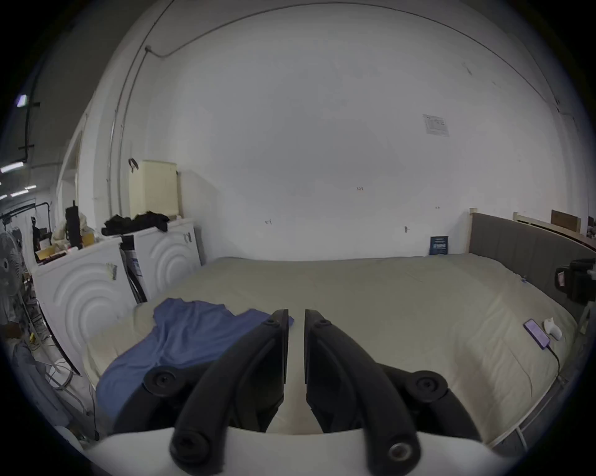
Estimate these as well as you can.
camera to the spot at (x=164, y=287) distance pls
A) 87.4 centimetres
B) 46.9 centimetres
C) 163.0 centimetres
A
camera to the spot at (x=180, y=120) distance pls
A) 54.7 centimetres
B) 25.7 centimetres
C) 116.5 centimetres
D) 12.1 centimetres
C
camera to the spot at (x=363, y=287) distance pls
A) 51.1 centimetres
B) 35.3 centimetres
C) 24.4 centimetres
D) 74.0 centimetres
D
camera to the spot at (x=266, y=94) distance pls
A) 102.1 centimetres
B) 48.0 centimetres
A
camera to the spot at (x=256, y=350) distance pls
A) 6.7 centimetres
B) 12.0 centimetres
A
